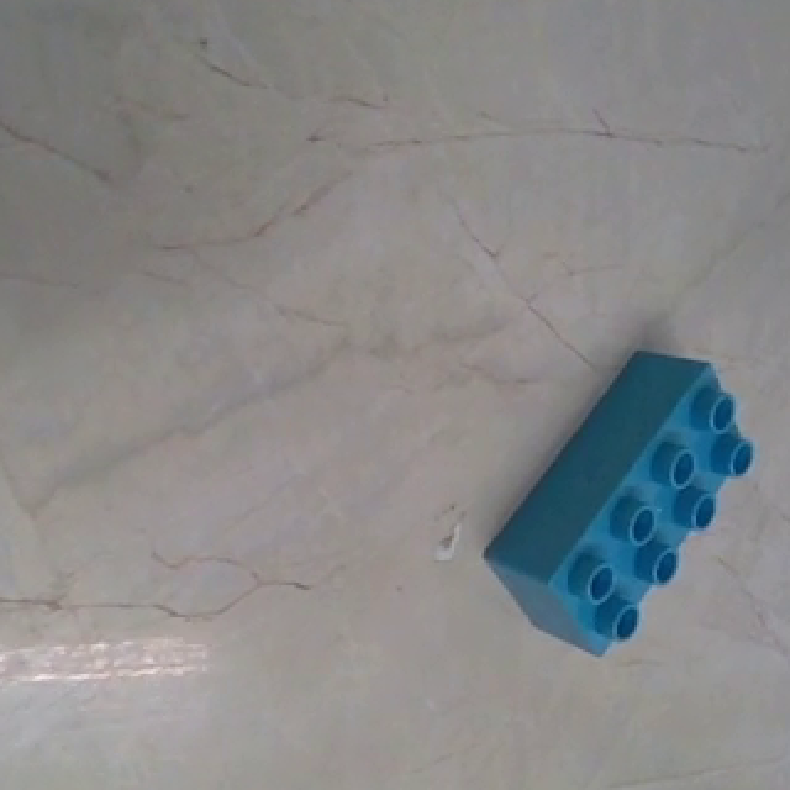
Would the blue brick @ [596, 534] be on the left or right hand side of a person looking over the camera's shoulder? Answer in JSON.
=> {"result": "right"}
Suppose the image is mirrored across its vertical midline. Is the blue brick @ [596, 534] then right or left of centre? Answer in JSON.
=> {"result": "left"}
